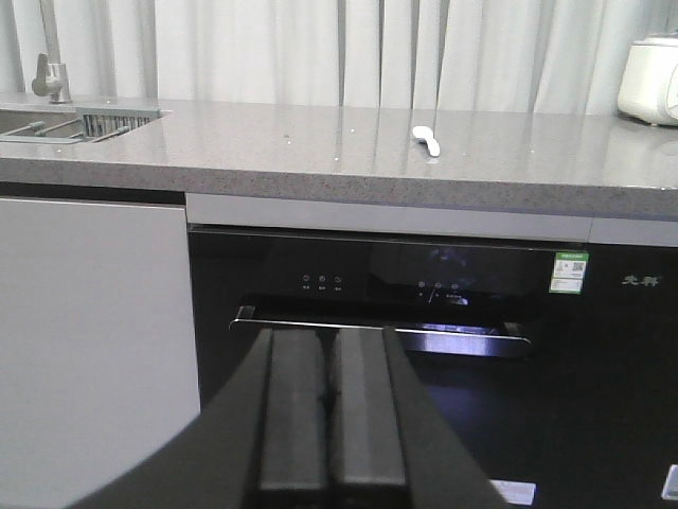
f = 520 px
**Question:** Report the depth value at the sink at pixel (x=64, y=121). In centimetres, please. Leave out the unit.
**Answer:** 122.5

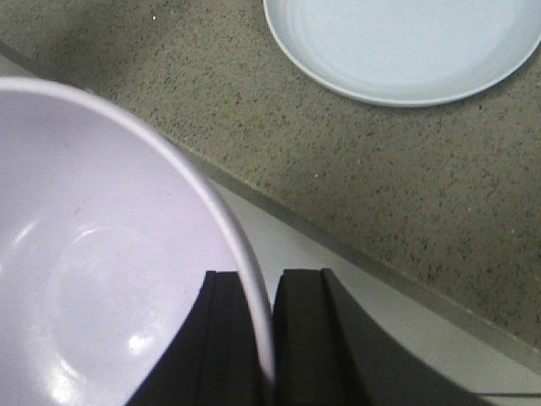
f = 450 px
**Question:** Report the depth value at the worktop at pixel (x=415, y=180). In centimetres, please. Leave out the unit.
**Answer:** 33.7

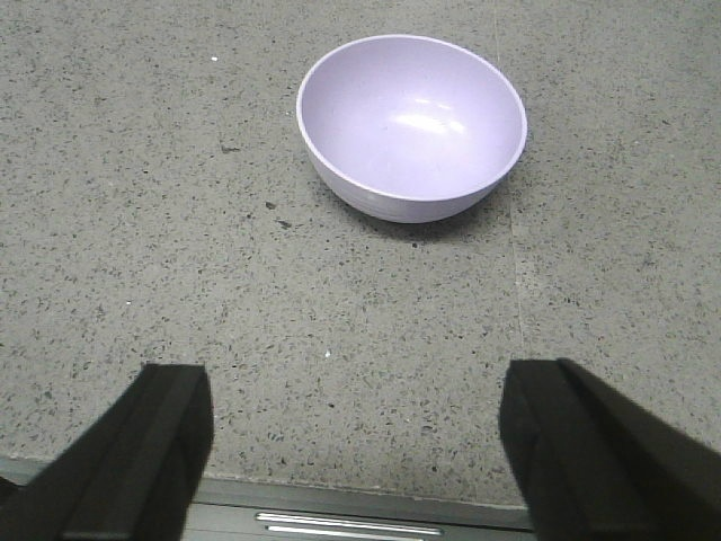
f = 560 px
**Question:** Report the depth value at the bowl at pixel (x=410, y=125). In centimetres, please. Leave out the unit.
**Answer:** 37.5

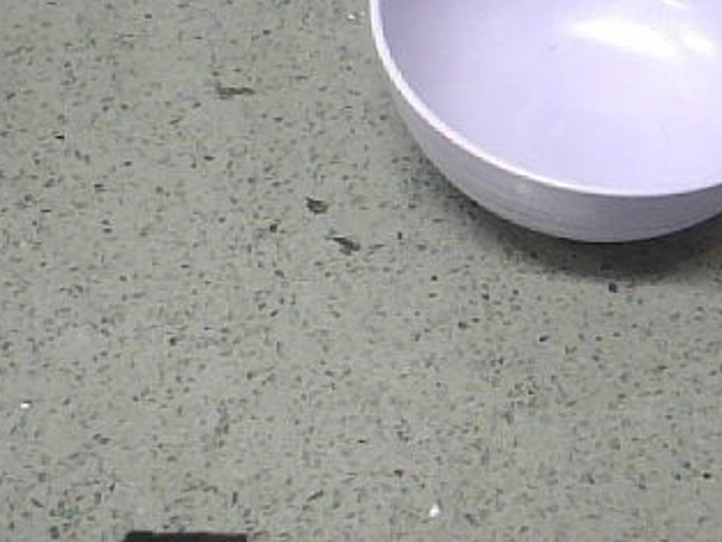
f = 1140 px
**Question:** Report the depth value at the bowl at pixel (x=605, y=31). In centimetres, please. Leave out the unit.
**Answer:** 37.1

